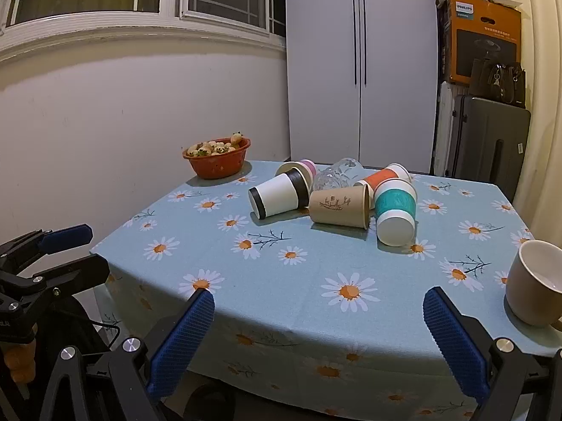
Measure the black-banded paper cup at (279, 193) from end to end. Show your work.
Real size ≈ 9.8 cm
Edges: (250, 202), (306, 185)
Size in the image = √((306 − 250)² + (202 − 185)²) = 59 px
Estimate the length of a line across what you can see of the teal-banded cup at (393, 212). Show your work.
Real size ≈ 5.8 cm
Edges: (375, 212), (415, 212)
Size in the image = 415 − 375 = 40 px
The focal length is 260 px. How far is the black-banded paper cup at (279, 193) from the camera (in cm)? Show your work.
Distance = focal length × real size ÷ size in the image = 260 × 9.8 ÷ 59 = 43.2 cm
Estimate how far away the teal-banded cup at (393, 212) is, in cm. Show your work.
Distance = focal length × real size ÷ size in the image = 260 × 5.8 ÷ 40 = 37.7 cm
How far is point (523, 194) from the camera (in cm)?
100.8
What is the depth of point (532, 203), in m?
0.940
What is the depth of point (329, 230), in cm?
41.0
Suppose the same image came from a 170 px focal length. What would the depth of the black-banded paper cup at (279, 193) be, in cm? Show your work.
Distance = focal length × real size ÷ size in the image = 170 × 9.8 ÷ 59 = 28.2 cm
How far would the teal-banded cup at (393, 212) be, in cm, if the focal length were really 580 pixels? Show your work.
Distance = focal length × real size ÷ size in the image = 580 × 5.8 ÷ 40 = 84.1 cm
